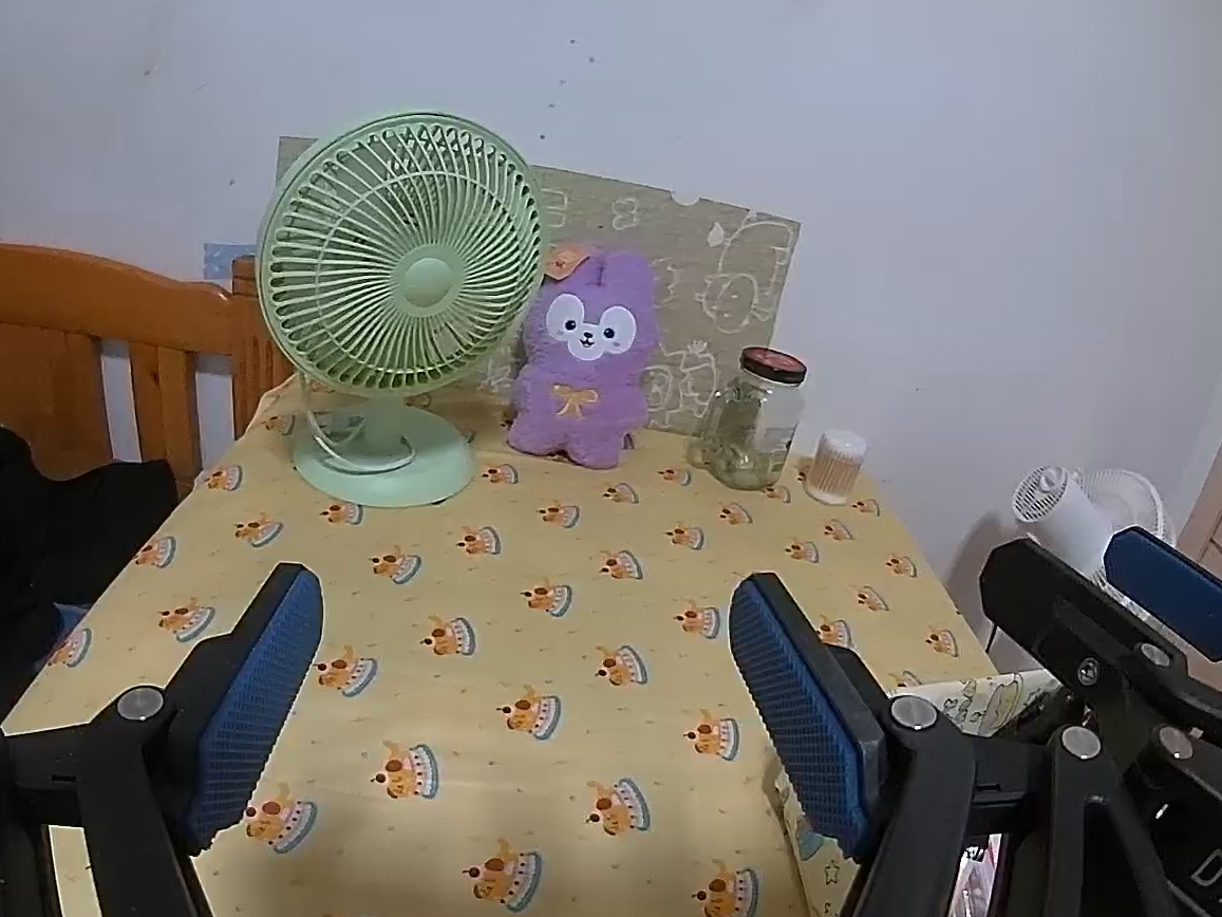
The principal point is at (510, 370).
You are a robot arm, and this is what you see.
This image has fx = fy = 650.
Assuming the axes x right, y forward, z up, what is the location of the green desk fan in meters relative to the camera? (-0.081, 0.419, 0.099)
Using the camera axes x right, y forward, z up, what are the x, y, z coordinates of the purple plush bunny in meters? (0.066, 0.644, 0.068)
